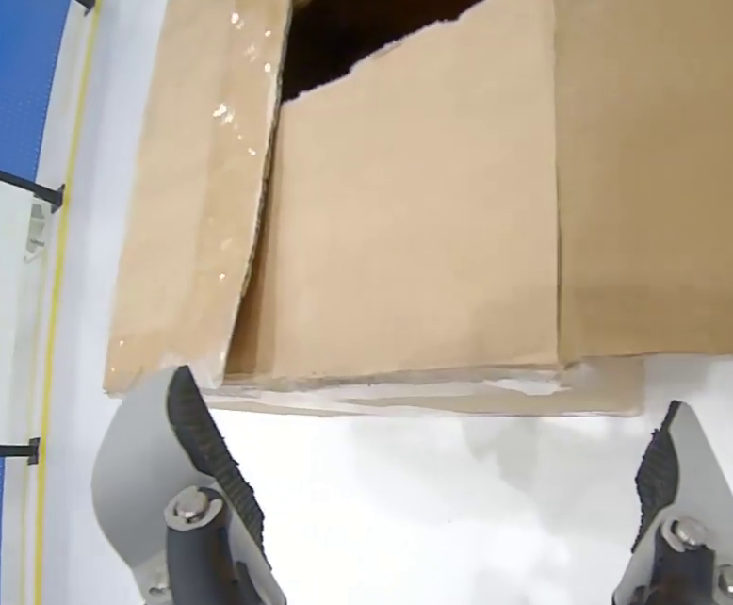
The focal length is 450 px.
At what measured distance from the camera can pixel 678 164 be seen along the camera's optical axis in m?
0.10

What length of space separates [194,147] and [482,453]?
23.0cm

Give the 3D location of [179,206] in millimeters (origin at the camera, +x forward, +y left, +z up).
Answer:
(241, 89, 45)

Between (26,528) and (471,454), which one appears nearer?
(471,454)

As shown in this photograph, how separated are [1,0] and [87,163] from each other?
3.785ft

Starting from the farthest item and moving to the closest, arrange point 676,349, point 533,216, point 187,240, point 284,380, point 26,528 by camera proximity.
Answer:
point 26,528 → point 187,240 → point 284,380 → point 533,216 → point 676,349

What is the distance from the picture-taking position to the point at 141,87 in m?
2.57

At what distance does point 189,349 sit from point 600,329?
0.16 metres

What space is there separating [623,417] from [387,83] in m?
0.19

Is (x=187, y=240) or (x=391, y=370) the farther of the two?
(x=187, y=240)

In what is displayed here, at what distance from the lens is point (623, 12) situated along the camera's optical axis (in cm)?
12.0

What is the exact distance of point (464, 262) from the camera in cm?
12.9

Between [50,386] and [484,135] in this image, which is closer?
[484,135]

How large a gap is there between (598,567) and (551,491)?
4.7 cm

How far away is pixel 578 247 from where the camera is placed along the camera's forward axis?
109 mm

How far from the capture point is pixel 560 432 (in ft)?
0.79

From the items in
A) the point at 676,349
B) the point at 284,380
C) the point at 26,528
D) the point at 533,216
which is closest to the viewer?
the point at 676,349

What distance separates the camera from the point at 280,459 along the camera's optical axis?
385 millimetres

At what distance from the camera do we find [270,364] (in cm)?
17.1

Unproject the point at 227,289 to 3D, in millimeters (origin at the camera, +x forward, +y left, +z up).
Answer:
(197, 56, 5)

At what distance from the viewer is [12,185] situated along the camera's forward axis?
279.2cm

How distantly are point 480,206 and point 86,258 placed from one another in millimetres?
2811

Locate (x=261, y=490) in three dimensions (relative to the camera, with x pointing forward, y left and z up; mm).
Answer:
(390, 93, -163)
